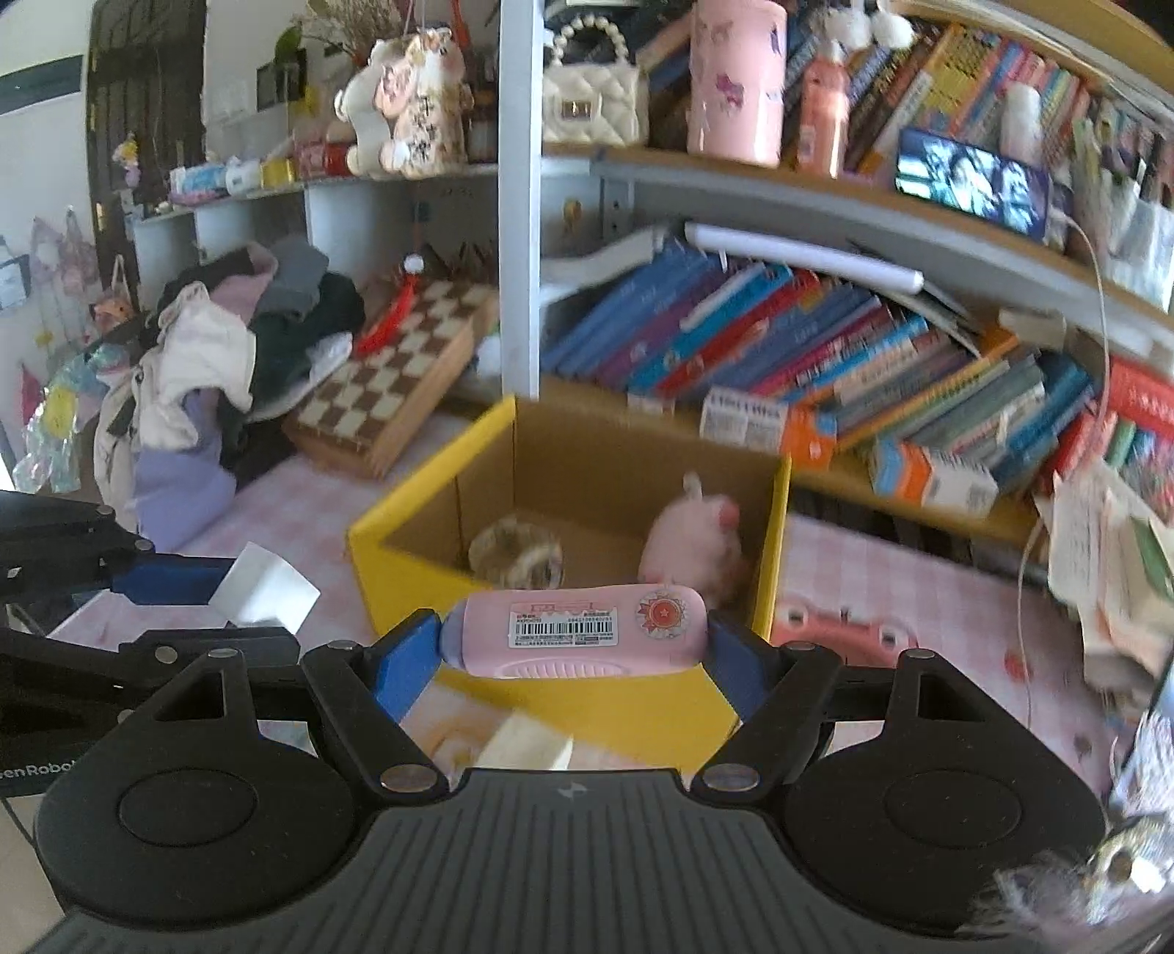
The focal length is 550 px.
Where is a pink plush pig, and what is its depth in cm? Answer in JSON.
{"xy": [690, 548], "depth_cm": 38.3}
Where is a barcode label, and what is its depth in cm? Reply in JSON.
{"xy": [593, 627], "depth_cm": 12.8}
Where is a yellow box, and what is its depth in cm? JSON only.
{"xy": [593, 472], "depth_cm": 46.5}
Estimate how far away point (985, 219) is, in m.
0.325
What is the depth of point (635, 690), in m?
0.266
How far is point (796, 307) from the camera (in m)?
0.512
